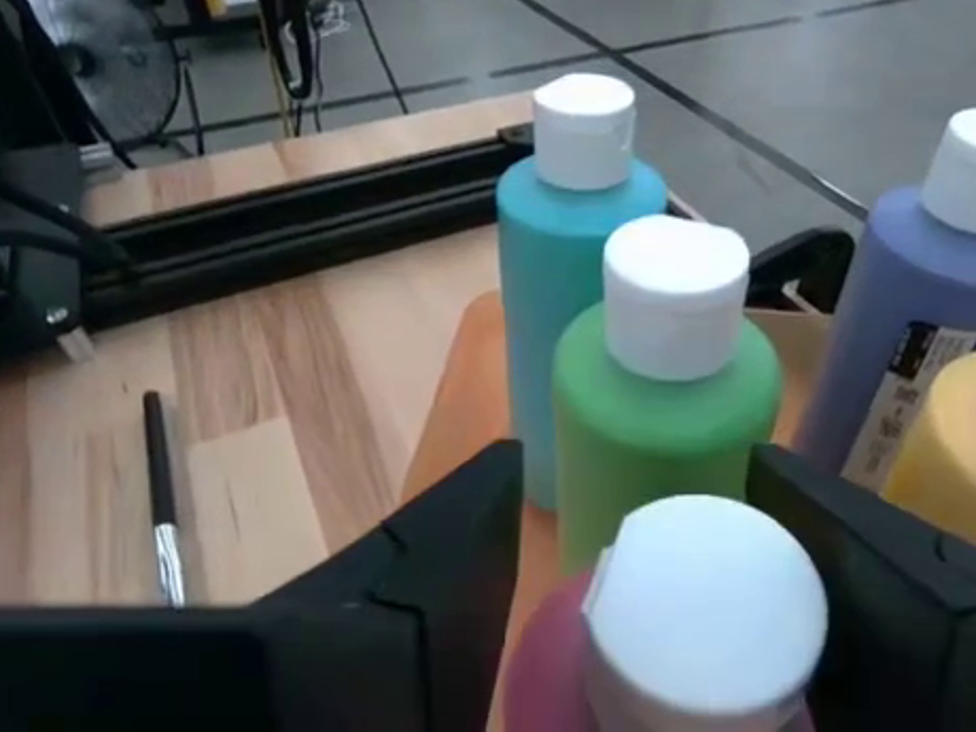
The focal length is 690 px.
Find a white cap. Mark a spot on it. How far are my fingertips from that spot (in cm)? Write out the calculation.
Where the fingertips would meet: at (640, 472), depth ≈ 10.9 cm
White cap: at (701, 593), depth ≈ 7.9 cm
Ahead = object depth − fingertip depth = 7.9 − 10.9 = -3.0 cm
Right of the fingertips ≈ 0.4 cm
Down from the fingertips ≈ 0.9 cm
Total distance = √(ahead² + right² + down²) = √((-3.0)² + 0.4² + 0.9²) = 3.2 cm
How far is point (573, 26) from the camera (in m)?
3.31
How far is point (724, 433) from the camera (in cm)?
13.6
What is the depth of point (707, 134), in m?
2.46
